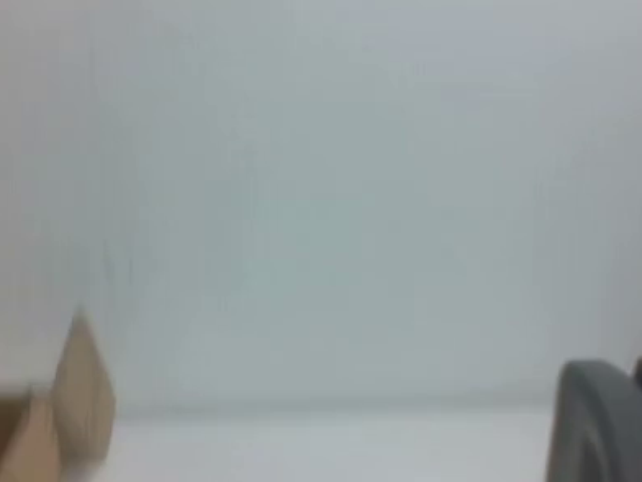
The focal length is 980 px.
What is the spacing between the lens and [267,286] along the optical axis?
661mm

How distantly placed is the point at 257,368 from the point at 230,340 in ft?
0.092

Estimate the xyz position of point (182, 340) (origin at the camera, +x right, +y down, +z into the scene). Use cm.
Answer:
(-9.5, 6.8, 66.9)

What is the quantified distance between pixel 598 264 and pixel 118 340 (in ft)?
1.065

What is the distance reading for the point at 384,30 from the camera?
61.0 cm

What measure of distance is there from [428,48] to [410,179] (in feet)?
0.277

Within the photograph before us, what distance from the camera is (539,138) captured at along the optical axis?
64.0cm

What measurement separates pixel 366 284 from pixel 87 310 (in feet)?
0.622

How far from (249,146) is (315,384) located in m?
0.174

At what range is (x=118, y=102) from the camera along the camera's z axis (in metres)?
0.614

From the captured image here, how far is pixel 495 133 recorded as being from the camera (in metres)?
0.637

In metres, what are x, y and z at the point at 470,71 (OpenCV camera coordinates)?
(0.092, -0.105, 0.622)

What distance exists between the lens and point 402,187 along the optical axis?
646 mm

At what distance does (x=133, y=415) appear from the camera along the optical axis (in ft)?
2.250

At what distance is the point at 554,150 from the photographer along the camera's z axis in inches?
25.31

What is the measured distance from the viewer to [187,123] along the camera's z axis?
24.44 inches

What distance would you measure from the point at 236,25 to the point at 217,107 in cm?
5.2

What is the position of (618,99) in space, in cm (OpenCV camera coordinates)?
(18.4, -8.8, 63.5)
